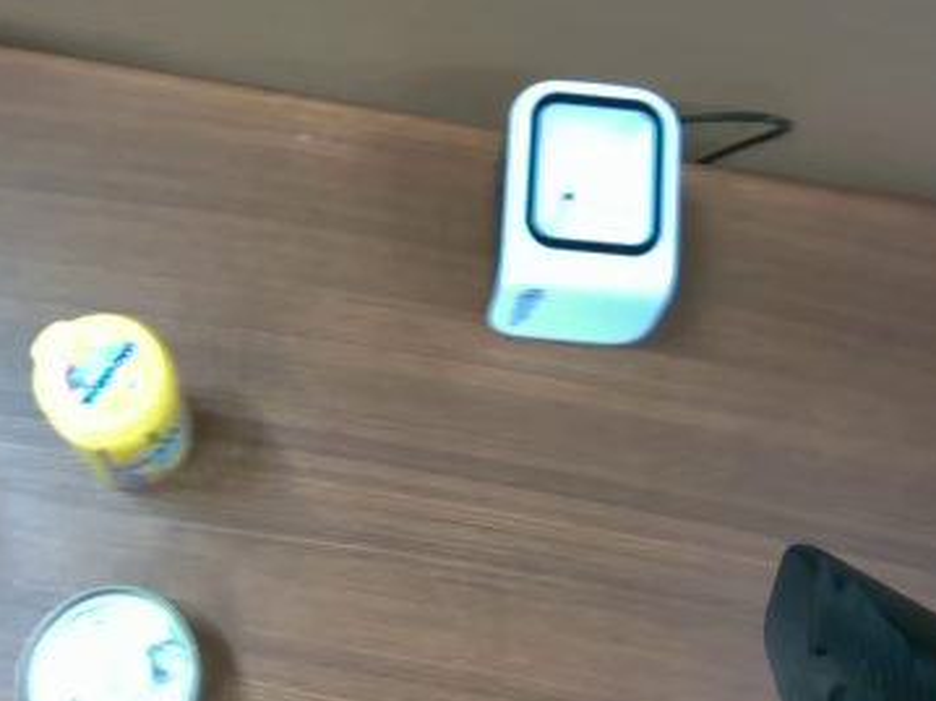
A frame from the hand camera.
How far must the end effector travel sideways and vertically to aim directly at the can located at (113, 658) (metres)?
0.101 meters left, 0.228 meters down
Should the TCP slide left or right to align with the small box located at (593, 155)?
Right
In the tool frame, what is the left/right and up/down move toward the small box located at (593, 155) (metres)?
0.127 meters right, 0.055 meters down
